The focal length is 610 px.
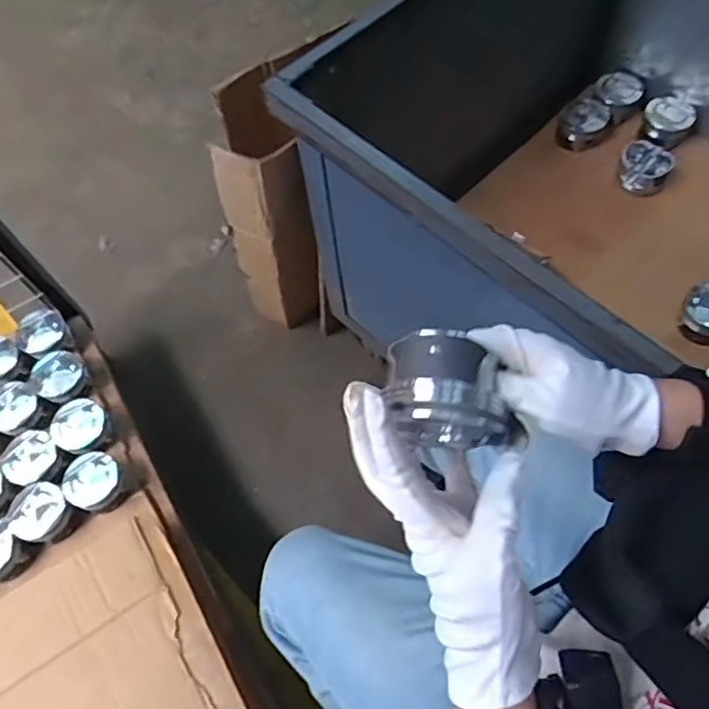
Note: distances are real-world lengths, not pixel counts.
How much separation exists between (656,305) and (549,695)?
86.0cm

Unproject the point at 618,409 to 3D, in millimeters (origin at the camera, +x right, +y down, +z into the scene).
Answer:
(160, 34, 370)

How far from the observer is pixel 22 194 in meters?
1.540

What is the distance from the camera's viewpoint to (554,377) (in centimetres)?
37.1

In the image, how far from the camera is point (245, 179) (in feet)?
2.575

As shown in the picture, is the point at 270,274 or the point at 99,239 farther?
the point at 99,239

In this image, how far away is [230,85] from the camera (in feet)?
2.497

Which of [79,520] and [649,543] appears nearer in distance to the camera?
[649,543]

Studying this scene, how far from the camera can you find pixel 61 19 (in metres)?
1.690

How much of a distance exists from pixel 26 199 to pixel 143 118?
1.160ft

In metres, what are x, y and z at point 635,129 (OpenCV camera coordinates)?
(0.509, -0.407, 1.103)

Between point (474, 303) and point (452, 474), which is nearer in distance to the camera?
point (452, 474)

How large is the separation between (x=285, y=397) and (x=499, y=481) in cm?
85.6

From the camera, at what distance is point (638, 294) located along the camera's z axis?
1.054m

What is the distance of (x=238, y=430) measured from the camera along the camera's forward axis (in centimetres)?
115.0

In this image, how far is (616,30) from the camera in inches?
40.14

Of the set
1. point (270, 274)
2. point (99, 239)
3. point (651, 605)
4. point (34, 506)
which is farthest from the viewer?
point (99, 239)

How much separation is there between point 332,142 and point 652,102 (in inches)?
29.56

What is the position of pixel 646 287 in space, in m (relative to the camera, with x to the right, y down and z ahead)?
(0.502, -0.115, 1.048)

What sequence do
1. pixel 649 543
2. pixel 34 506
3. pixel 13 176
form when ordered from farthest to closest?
pixel 13 176, pixel 34 506, pixel 649 543

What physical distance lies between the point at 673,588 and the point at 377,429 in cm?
17.6

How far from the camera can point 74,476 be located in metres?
0.924

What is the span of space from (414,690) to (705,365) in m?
0.693
